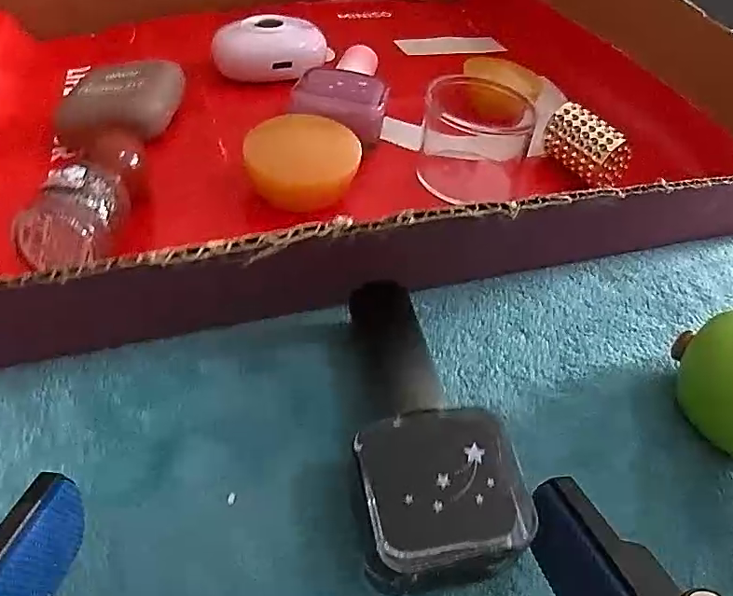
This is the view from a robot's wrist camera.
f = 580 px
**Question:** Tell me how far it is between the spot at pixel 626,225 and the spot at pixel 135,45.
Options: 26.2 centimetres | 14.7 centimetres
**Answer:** 26.2 centimetres

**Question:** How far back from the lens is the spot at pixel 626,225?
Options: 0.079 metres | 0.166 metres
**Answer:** 0.166 metres

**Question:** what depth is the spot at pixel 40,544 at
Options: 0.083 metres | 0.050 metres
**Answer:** 0.083 metres

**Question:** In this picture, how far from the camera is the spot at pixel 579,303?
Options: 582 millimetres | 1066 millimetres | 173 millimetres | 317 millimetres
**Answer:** 173 millimetres

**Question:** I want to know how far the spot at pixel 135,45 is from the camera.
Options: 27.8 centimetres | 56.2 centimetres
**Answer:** 27.8 centimetres

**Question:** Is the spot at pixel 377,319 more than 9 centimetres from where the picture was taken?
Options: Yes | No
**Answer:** Yes

